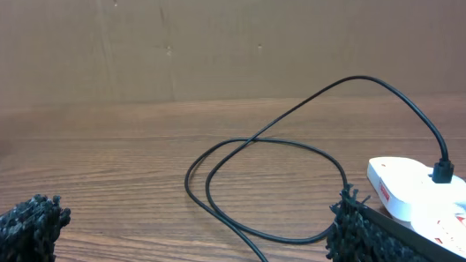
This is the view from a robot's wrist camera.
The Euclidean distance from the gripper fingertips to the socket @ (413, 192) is 27.6 cm.
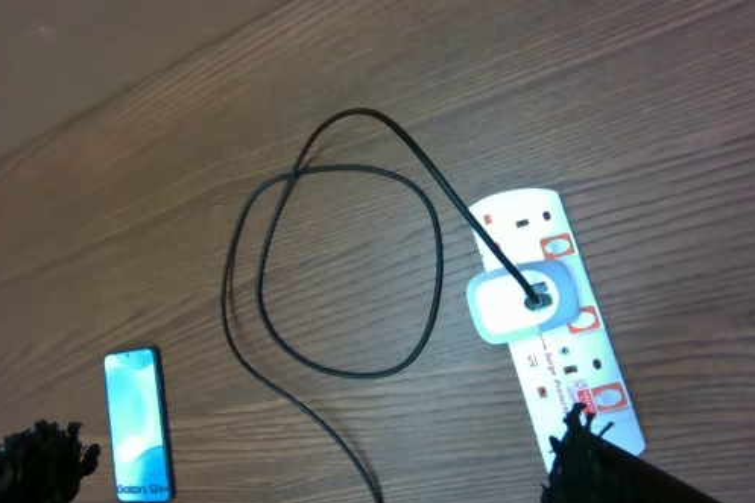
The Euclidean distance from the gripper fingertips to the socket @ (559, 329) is 30.7 cm.
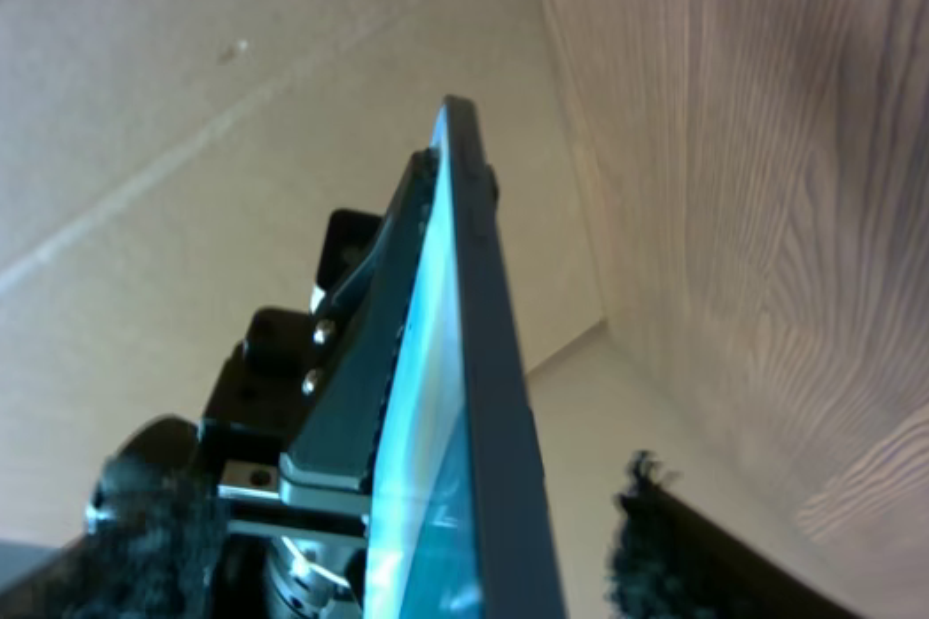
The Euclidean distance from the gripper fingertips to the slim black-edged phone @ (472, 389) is 3.3 cm.
